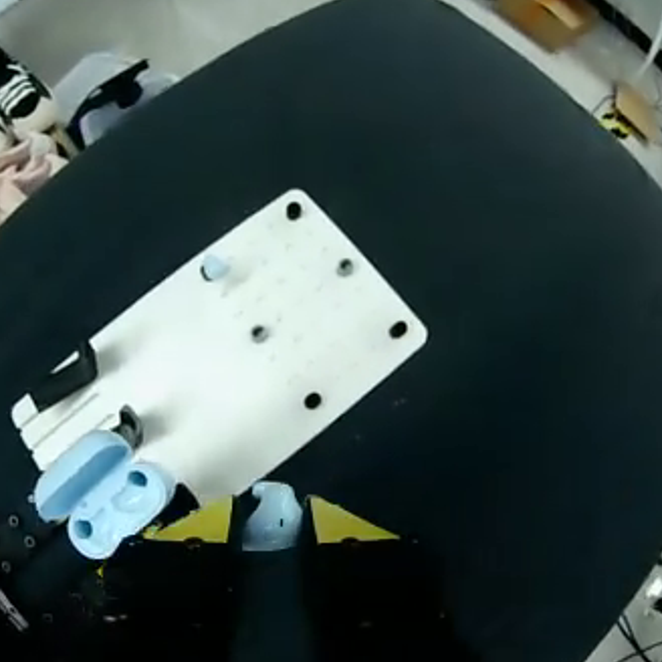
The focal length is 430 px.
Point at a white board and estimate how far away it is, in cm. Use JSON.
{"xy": [216, 392], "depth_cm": 30.0}
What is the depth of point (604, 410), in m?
0.294
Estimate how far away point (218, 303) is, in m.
0.313
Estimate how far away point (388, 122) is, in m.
0.355
